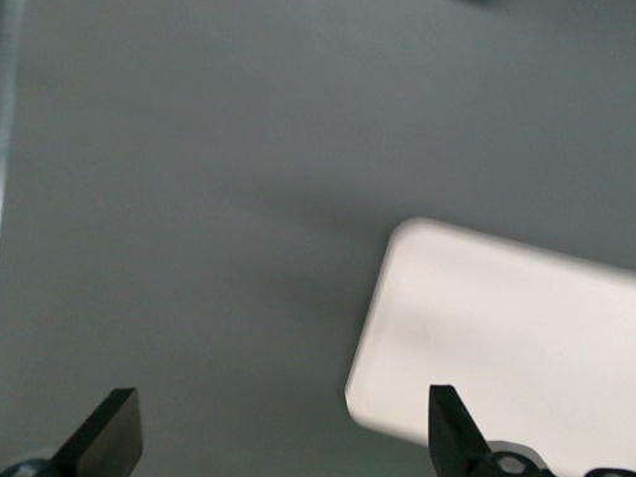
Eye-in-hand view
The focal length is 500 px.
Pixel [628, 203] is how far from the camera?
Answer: Around 52.0 cm.
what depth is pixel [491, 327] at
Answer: Around 57.5 cm.
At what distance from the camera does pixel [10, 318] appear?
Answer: Around 62.7 cm.
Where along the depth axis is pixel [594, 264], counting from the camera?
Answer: Around 54.2 cm.
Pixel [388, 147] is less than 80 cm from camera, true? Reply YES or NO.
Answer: YES.
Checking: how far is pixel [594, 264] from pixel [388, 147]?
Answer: Around 26.3 cm.
